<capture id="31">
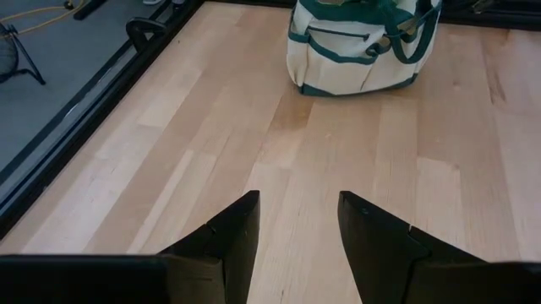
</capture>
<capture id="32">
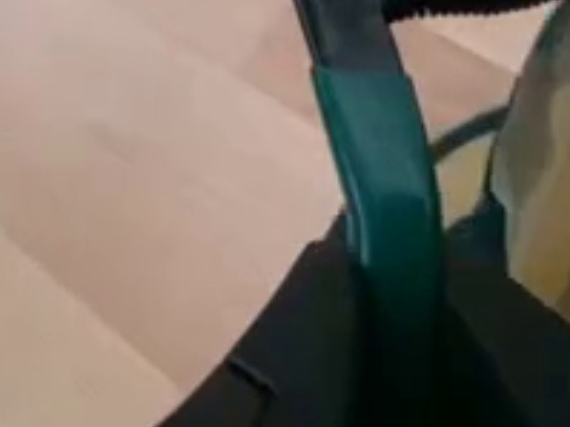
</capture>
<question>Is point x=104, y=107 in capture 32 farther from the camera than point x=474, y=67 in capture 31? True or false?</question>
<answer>False.</answer>
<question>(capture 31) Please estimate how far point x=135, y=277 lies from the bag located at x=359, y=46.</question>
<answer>Roughly 330 mm.</answer>
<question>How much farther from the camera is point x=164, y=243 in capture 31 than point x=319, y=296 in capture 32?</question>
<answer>199 mm.</answer>
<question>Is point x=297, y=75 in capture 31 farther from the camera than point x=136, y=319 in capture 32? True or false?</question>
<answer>True.</answer>
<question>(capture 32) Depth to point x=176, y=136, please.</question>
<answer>Roughly 327 mm.</answer>
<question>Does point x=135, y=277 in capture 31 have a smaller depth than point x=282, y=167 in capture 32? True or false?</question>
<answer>True.</answer>
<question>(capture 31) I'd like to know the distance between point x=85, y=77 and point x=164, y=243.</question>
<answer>Roughly 2057 mm.</answer>
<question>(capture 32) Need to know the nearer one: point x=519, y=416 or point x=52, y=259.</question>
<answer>Point x=519, y=416.</answer>
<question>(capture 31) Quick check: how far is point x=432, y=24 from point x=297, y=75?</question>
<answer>Roughly 168 mm.</answer>
